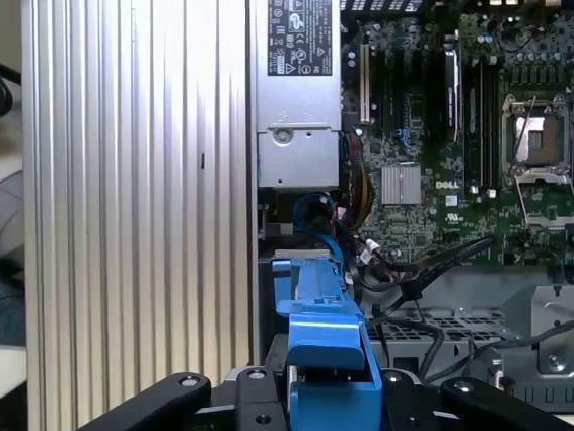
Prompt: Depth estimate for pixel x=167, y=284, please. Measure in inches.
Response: 18.8 in

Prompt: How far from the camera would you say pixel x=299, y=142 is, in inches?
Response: 12.3 in

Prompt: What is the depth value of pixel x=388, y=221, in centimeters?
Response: 45.6 cm

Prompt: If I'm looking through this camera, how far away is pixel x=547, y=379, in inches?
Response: 14.8 in

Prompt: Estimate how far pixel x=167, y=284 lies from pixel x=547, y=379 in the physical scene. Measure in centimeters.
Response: 41.1 cm

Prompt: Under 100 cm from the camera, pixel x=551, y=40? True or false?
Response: True

